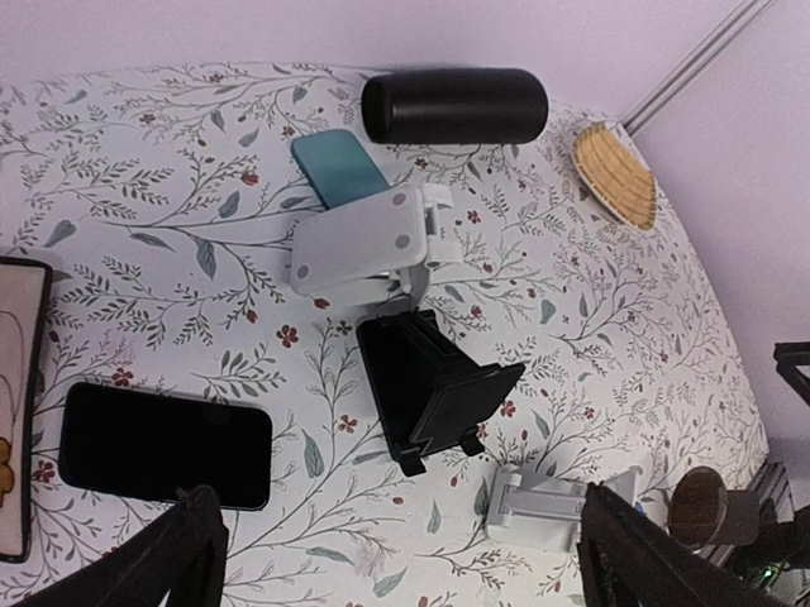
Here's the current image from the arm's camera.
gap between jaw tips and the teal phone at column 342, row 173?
~34.7 cm.

